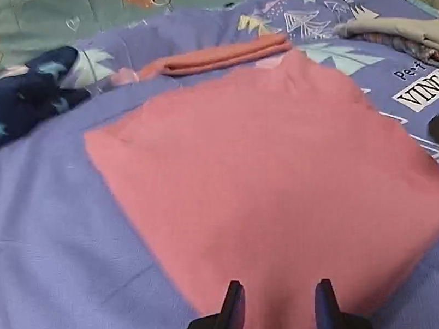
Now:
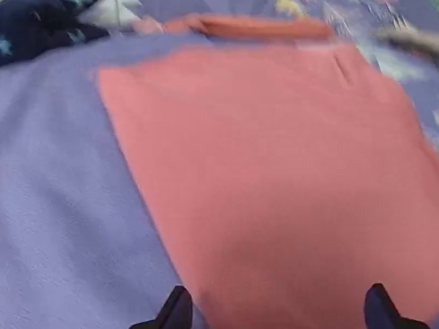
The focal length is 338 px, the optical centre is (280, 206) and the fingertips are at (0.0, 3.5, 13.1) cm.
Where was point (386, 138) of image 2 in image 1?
[346, 131]
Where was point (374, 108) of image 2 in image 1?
[331, 106]
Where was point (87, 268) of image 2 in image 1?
[108, 298]
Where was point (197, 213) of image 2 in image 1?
[183, 237]
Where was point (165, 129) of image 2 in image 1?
[148, 172]
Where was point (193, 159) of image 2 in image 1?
[173, 192]
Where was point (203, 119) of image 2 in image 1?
[178, 157]
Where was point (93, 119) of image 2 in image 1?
[89, 175]
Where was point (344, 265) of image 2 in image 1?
[318, 251]
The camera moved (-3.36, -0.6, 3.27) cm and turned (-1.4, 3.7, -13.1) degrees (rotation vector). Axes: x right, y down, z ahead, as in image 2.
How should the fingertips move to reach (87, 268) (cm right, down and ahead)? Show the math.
In image 1: (108, 298)
Lens distortion: too large to triangulate
Depth by eye ≈ 13.6 cm
Right of the camera ≈ -8.9 cm
Down from the camera ≈ 2.9 cm
From the fingertips = (right, down, depth) − fingertips = (-8.9, 2.9, 13.6) − (0.0, 3.5, 13.1) = (-8.9, -0.6, 0.5) cm
Between the fingers? no
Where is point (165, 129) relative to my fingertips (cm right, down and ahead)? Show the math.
In image 1: (148, 172)
Lens distortion: small
Corrected for the turn = (148, 172) rotated by (1.4, -3.7, 13.1) degrees = (134, 130)
Parallax in x = 134 − 165 = -31 px
Pixels from centre = 134 − 280 = -146 px
Depth = (focal length × move right − pixels from centre × move ahead) / parallax = (338 × (-3.36) − (-146) × 3.27) / (-31) = (-1135.68 − (-477.42)) / (-31) = -658.26 / (-31) = 21.2 cm
Right of the camera ≈ -7.6 cm
Down from the camera ≈ -5.2 cm
From the fingertips = (right, down, depth) − fingertips = (-7.6, -5.2, 21.2) − (0.0, 3.5, 13.1) = (-7.6, -8.7, 8.1) cm
Between the fingers? no
